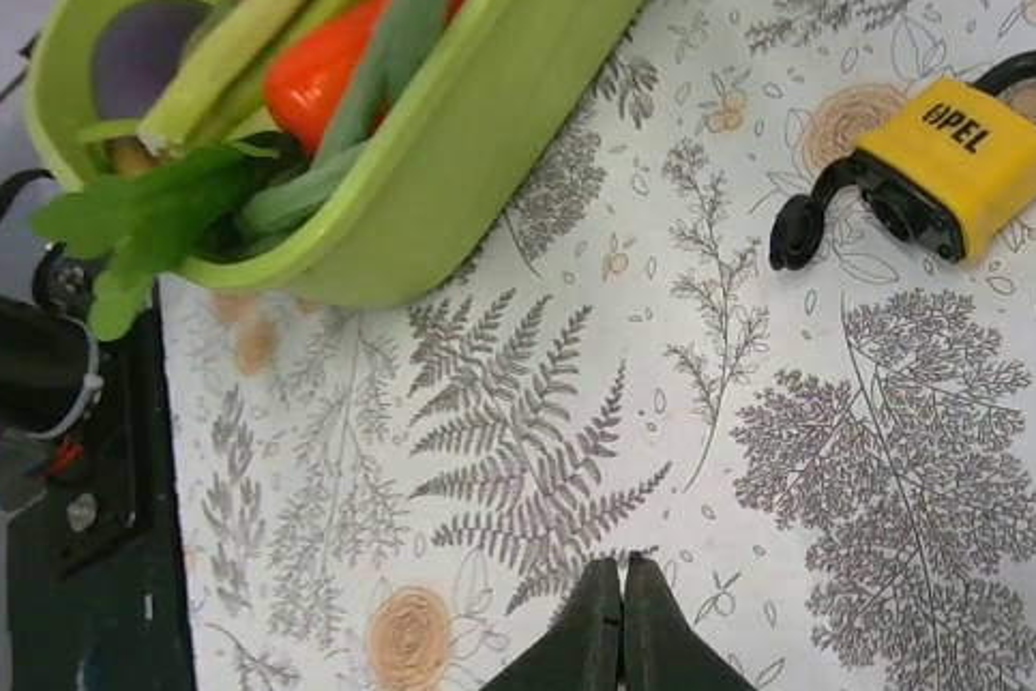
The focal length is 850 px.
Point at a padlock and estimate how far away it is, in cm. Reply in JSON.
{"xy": [955, 164], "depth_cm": 23.0}
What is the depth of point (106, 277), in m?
0.287
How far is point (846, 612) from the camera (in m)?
0.243
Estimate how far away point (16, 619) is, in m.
0.433
